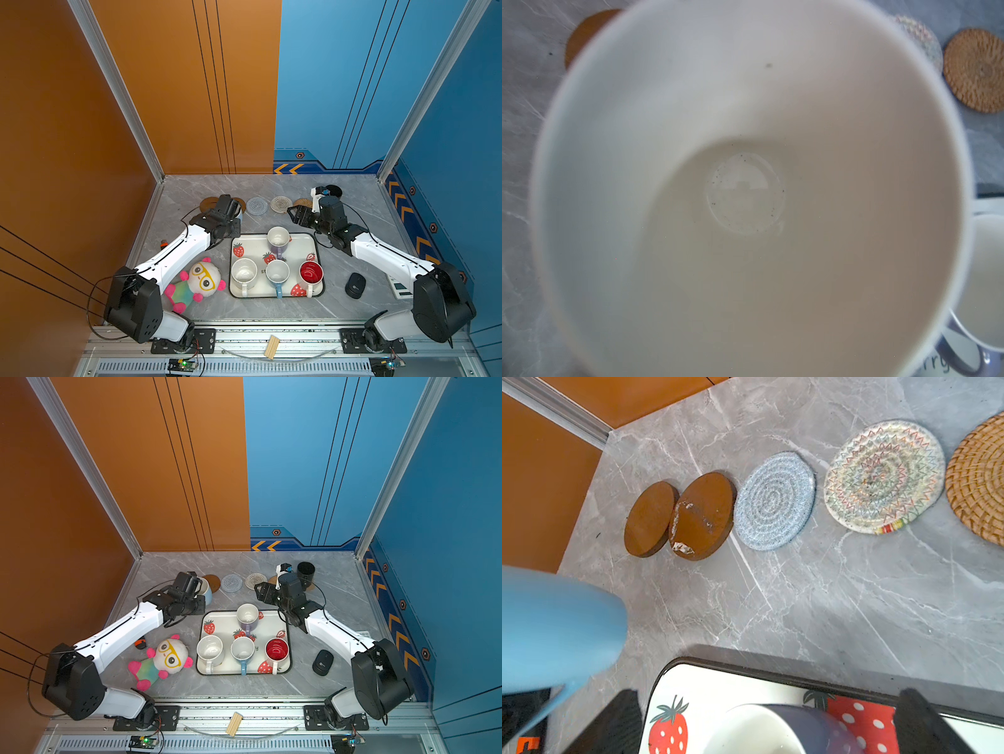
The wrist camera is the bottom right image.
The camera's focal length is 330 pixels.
<question>Tell me the sideways offset of the blue mug at (536,630) relative to the end effector. In centimeters, please.</question>
<answer>left: 15.9 cm</answer>
<question>Looking at the image, is the brown discs at (705,513) situated on the gripper's left or right?</question>
<answer>left</answer>
<question>The brown discs at (705,513) is how far from the camera, in centimeters?</question>
<answer>about 41.1 cm</answer>
<question>Along the line the hand is pointing, how far ahead of the fingertips does the blue mug at (536,630) lie, in centimeters?</question>
<answer>about 11.0 cm</answer>
